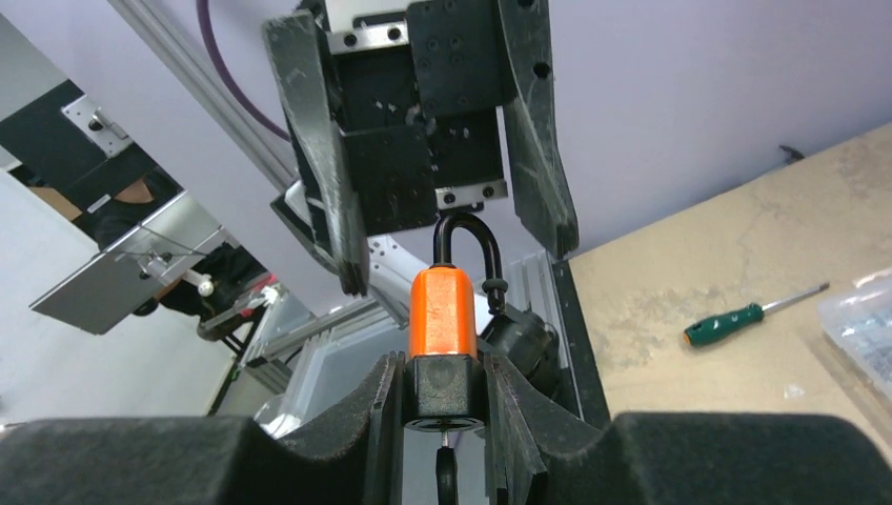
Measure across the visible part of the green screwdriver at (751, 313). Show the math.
True size ≈ 16.4 cm
Edge pixels: (686, 339), (828, 283)
Apparent size = √((828 − 686)² + (339 − 283)²) = 153 px
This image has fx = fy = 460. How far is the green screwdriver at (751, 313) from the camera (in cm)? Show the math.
Distance from the camera = focal length × true size ÷ apparent size = 460 × 16.4 ÷ 153 = 49.3 cm
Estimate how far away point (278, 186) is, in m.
0.730
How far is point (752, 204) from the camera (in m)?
0.645
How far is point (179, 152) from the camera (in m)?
0.891
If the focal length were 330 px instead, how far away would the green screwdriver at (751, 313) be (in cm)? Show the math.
Distance from the camera = focal length × true size ÷ apparent size = 330 × 16.4 ÷ 153 = 35.4 cm
